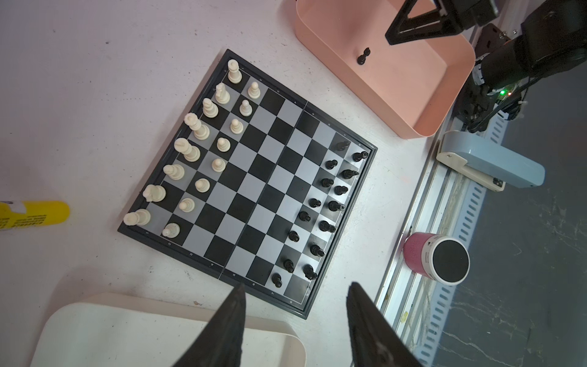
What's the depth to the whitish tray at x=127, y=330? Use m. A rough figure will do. 0.24 m
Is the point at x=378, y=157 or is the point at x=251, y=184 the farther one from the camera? the point at x=378, y=157
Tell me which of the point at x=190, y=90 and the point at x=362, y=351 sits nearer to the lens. the point at x=362, y=351
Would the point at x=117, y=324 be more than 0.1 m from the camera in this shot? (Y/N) Y
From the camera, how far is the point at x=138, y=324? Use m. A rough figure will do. 0.24 m
